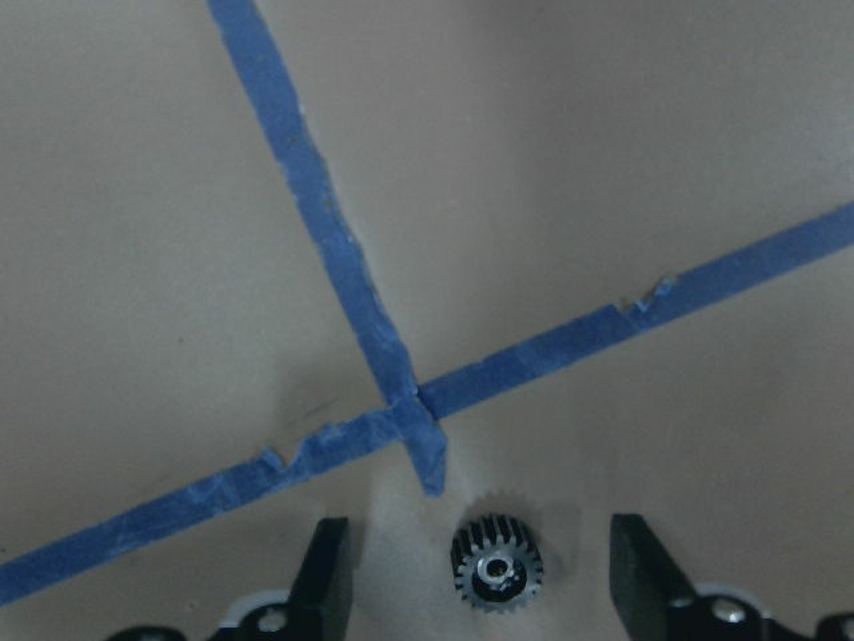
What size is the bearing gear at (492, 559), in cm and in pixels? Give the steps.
Real size ≈ 2.3 cm
Opposite edges: (475, 521), (514, 608)
Apparent size = √((514 - 475)² + (608 - 521)²) = 95 px
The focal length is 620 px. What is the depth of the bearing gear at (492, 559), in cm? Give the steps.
Distance = focal length · real size / apparent size = 620 · 2.3 / 95 = 15.0 cm
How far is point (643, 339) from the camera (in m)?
0.15
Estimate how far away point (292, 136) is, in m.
0.14
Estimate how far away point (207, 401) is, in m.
0.15
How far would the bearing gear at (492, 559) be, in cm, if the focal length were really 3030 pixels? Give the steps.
Distance = focal length · real size / apparent size = 3030 · 2.3 / 95 = 73.4 cm
